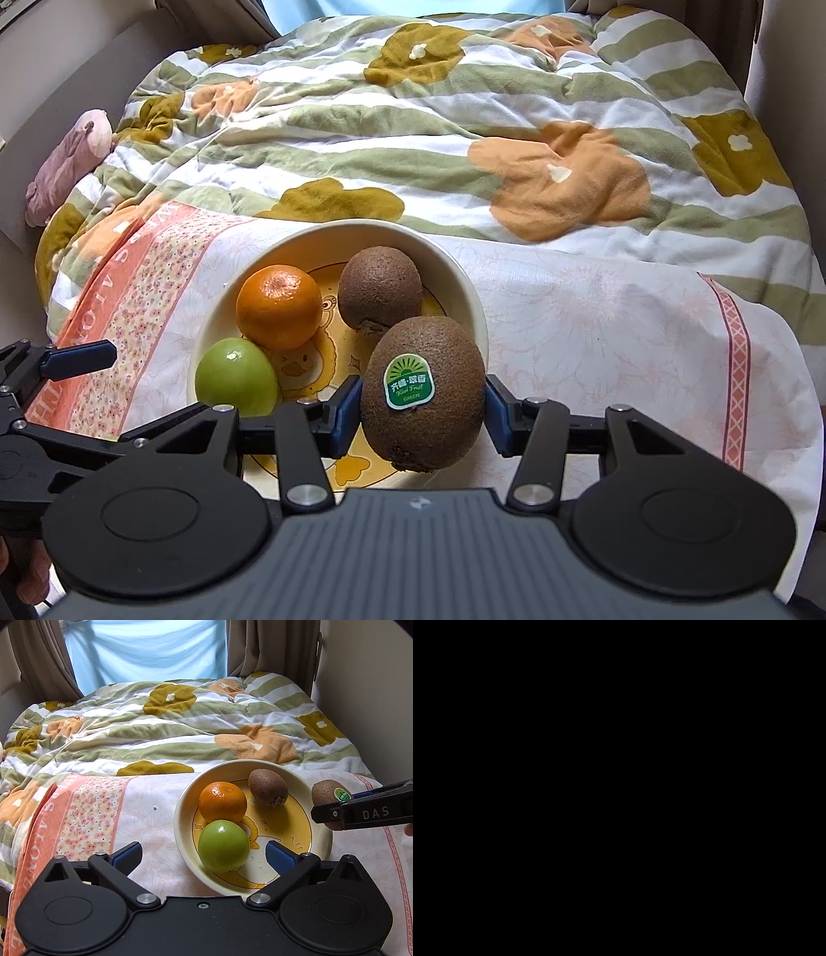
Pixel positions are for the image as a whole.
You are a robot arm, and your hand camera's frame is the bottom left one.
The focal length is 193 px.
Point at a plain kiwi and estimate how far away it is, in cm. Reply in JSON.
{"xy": [267, 788], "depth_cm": 23.6}
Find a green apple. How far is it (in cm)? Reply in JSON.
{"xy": [223, 846], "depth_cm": 18.4}
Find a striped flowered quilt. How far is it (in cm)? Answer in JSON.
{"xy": [180, 731], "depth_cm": 68.5}
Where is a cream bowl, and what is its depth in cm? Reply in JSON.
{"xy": [180, 827], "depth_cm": 21.8}
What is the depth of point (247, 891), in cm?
18.9
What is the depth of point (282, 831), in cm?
23.9
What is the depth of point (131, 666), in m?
1.084
